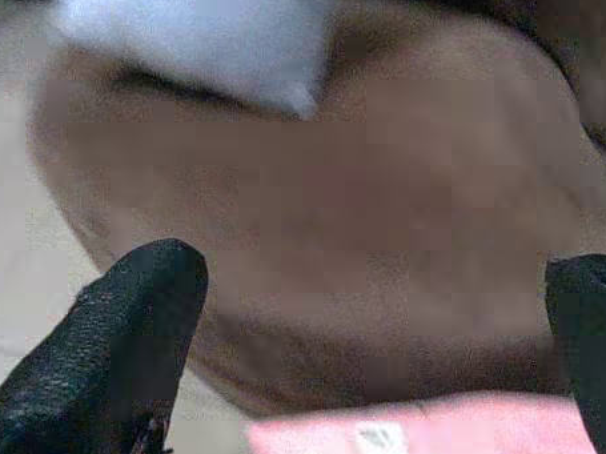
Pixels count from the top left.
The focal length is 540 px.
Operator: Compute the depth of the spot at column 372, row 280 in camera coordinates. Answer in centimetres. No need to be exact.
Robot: 40
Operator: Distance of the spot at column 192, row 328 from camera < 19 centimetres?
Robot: yep
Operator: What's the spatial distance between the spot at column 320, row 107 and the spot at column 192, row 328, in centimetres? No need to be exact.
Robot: 43
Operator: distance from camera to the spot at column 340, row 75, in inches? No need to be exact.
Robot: 22
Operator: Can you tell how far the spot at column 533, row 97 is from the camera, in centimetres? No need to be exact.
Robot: 51
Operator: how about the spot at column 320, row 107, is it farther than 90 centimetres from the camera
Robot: nope
